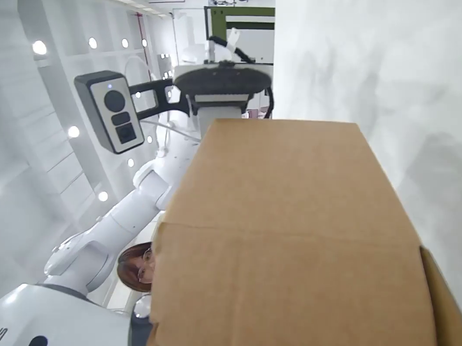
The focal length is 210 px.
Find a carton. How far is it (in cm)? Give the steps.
Position in the image: (289, 260)
Edges: (159, 224), (451, 297)
Apparent size = √((451 − 159)² + (297 − 224)²) = 301 px
Real size ≈ 8.1 cm
Distance = focal length × real size / apparent size = 210 × 8.1 / 301 = 5.7 cm
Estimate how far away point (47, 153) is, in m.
3.852
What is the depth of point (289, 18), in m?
0.349
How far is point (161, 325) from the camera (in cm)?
4.8
